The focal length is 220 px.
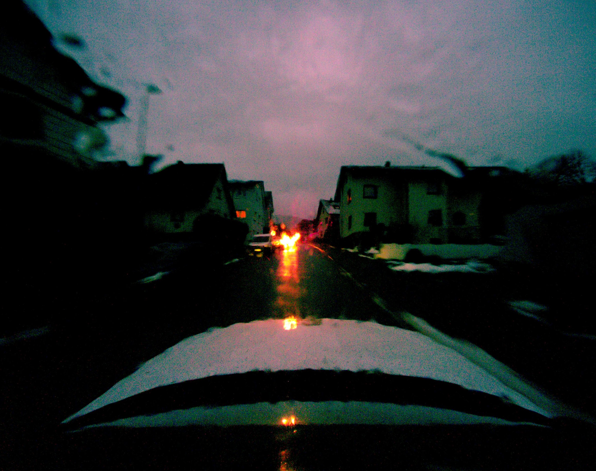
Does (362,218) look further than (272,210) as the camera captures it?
No

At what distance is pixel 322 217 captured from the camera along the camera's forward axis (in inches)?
2239

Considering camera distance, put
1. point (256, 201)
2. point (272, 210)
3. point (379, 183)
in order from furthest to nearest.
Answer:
point (272, 210) > point (256, 201) > point (379, 183)

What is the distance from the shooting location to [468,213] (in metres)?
21.8

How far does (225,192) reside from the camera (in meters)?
23.4

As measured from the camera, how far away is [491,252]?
13646 millimetres

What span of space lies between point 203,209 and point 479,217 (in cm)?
2568

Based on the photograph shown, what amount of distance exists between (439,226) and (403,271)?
1473 cm

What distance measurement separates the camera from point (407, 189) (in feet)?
67.2

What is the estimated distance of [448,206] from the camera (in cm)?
2026

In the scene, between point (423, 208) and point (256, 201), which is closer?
point (423, 208)

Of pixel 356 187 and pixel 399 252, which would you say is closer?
pixel 399 252

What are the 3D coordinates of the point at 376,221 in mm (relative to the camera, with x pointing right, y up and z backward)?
(7287, 1214, -22020)

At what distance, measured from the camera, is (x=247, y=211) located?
31.2 meters

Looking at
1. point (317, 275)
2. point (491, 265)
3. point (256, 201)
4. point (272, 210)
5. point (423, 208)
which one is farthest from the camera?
point (272, 210)

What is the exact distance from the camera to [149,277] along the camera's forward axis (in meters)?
4.82

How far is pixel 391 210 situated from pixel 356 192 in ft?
12.2

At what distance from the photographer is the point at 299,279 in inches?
305

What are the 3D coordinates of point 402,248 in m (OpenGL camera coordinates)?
(5.93, -0.84, -13.14)

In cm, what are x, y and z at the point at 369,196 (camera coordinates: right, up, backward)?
(668, 367, -2216)

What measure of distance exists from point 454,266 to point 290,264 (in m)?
7.48

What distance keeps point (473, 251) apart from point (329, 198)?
45052 millimetres

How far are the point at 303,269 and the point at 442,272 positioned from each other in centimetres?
545
